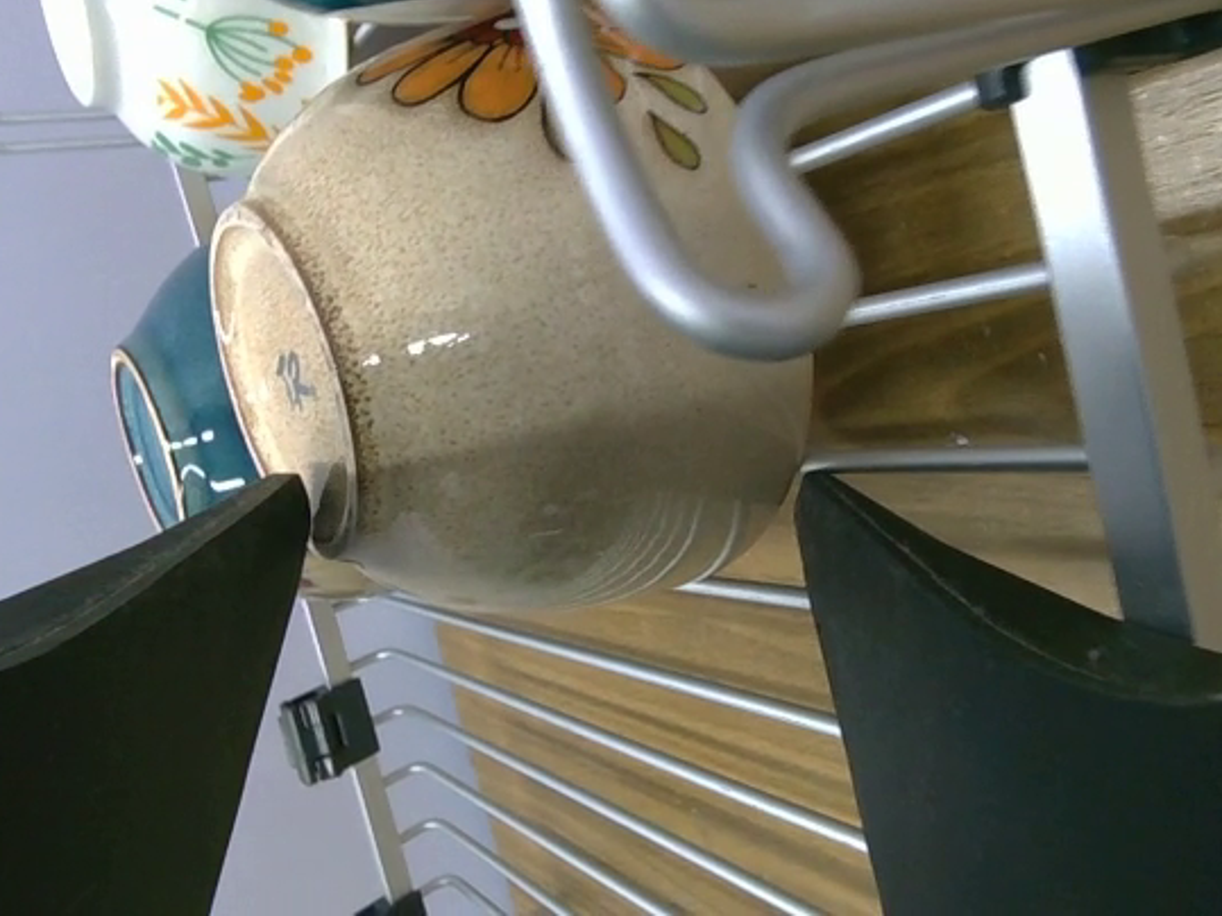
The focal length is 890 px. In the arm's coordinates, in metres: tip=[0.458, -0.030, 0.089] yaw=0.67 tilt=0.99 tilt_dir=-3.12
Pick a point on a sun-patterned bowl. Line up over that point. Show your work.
Sun-patterned bowl: at (202, 64)
Going straight down, the gripper lands at: (550, 494)
Gap right in the image: about -0.144 m
Gap up in the image: about 0.068 m
Image right, in the arm's axes = (cos(yaw), sin(yaw)) = (cos(0.67), sin(0.67)) = (0.784, 0.621)
Image up, in the arm's axes = (-sin(yaw), cos(yaw)) = (-0.621, 0.784)
Move = gap right * image right + gap up * image up = -0.144 * (0.784, 0.621) + 0.068 * (-0.621, 0.784) = (-0.155, -0.036) m
New position = tip + move = (0.458, -0.030) + (-0.155, -0.036) = (0.303, -0.066) m
Length of the move = sqrt((-0.155)^2 + (-0.036)^2) = 0.159 m
Lined up to begin with (within 0.02 m)? 0.159 >= 0.02, so no
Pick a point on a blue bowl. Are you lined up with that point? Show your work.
Blue bowl: at (191, 461)
Going straight down, the gripper lands at: (550, 494)
Gap right in the image: about -0.110 m
Gap up in the image: about -0.025 m, ignoring height (the point only appears above the landing spot because of the viewpoint)
Image right, in the arm's axes = (cos(yaw), sin(yaw)) = (cos(0.67), sin(0.67)) = (0.784, 0.621)
Image up, in the arm's axes = (-sin(yaw), cos(yaw)) = (-0.621, 0.784)
Move = gap right * image right + gap up * image up = -0.110 * (0.784, 0.621) + (-0.025) * (-0.621, 0.784) = (-0.071, -0.088) m
New position = tip + move = (0.458, -0.030) + (-0.071, -0.088) = (0.387, -0.118) m
Length of the move = sqrt((-0.071)^2 + (-0.088)^2) = 0.113 m
Lined up (within 0.02 m)? 0.113 >= 0.02, so no
